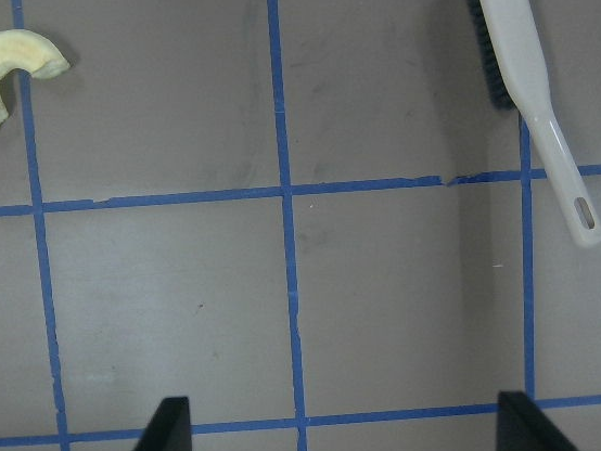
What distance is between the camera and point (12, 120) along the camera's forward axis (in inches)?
19.16

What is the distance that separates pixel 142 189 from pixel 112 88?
100mm

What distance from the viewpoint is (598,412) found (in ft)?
1.72

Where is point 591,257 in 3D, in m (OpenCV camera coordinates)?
(0.296, 0.033, 0.504)

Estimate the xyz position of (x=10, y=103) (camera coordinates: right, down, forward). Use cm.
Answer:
(-28.0, -11.8, 48.5)

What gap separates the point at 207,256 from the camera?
0.50m

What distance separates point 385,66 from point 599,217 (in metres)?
0.26

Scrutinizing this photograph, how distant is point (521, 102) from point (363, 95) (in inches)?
5.61

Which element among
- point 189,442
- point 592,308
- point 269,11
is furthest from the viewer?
point 592,308

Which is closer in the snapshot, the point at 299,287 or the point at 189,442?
the point at 189,442

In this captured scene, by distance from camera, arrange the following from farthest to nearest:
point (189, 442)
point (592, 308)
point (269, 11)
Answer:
point (592, 308)
point (269, 11)
point (189, 442)

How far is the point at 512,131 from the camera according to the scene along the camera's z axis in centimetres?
49.0

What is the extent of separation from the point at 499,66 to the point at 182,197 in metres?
0.32

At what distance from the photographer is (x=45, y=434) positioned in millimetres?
522

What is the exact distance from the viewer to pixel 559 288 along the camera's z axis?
0.51m

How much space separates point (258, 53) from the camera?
1.575 feet

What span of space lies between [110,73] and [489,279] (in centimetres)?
42.6

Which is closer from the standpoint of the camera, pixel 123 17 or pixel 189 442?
pixel 189 442

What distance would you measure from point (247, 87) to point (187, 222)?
0.14 meters

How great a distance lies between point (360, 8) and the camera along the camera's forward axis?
0.48 m

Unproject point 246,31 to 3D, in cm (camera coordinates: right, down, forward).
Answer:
(-5.1, -18.5, 47.8)

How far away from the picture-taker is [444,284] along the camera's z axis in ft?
1.66
